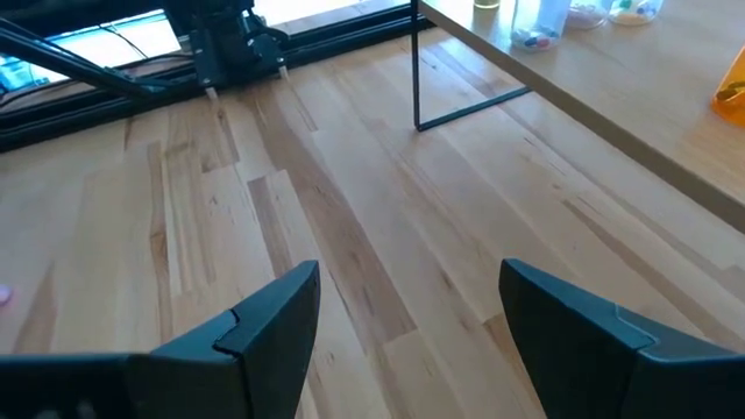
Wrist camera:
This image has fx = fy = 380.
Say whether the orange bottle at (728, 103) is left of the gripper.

no

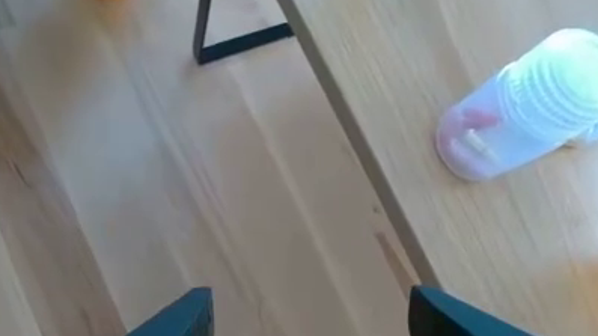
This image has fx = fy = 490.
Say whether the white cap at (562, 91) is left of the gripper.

no

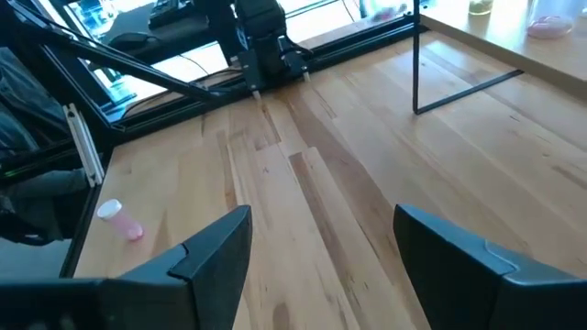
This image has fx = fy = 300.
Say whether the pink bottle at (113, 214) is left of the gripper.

yes

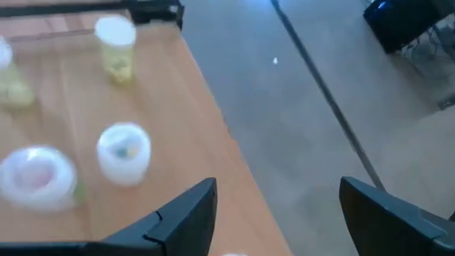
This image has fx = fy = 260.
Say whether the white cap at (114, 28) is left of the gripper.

yes

